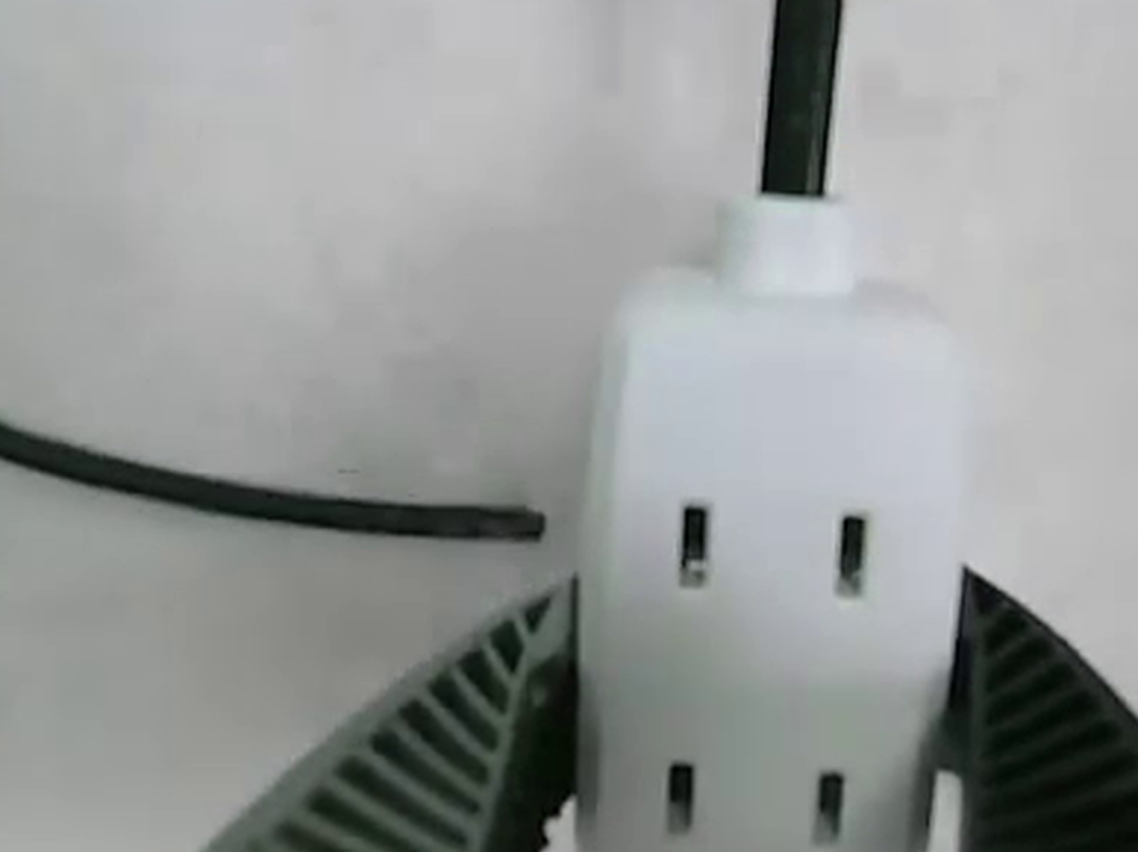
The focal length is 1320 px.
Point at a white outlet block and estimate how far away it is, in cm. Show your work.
Position in the image: (768, 556)
Endpoints: (580, 536), (956, 549)
Size in the image = sqrt((956 - 580)^2 + (549 - 536)^2) = 376 px
Real size ≈ 3.0 cm
Distance from the camera = focal length * real size / size in the image = 1320 * 3.0 / 376 = 10.5 cm
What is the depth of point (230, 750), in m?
0.156
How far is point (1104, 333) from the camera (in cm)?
13.6
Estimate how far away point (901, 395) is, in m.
0.102
